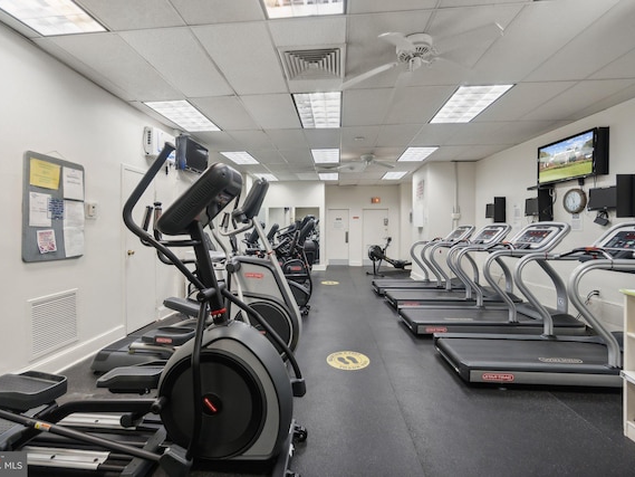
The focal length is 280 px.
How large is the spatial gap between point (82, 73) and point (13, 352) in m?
2.60

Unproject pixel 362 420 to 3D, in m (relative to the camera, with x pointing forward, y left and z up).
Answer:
(1.90, -0.30, -1.23)

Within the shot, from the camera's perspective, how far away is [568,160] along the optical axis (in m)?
4.08

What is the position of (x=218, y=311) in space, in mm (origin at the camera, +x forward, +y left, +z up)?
(1307, 473, -343)

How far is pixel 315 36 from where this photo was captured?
7.38 ft

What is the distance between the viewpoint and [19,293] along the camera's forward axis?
2.13 meters

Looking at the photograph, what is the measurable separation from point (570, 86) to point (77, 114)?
16.9ft

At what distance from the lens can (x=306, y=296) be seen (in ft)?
13.9

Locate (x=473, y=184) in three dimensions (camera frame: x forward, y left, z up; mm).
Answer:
(6678, -3626, 1252)

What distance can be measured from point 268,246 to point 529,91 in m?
3.39

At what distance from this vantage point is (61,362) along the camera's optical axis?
2.46 m

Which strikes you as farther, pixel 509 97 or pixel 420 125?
pixel 420 125

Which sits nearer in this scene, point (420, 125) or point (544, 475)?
point (544, 475)

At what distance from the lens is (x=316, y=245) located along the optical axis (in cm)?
802

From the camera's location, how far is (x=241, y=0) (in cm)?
189

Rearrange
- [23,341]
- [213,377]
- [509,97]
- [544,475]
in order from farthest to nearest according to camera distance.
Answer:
[509,97] > [23,341] > [544,475] > [213,377]

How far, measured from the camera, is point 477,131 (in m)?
4.55

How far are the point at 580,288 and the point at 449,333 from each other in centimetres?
221

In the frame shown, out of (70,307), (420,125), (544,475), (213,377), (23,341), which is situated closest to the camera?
(213,377)

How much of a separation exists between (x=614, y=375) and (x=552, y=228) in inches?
62.3

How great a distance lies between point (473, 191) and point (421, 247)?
187cm

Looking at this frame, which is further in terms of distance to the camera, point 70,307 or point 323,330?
point 323,330

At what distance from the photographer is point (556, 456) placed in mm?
1629
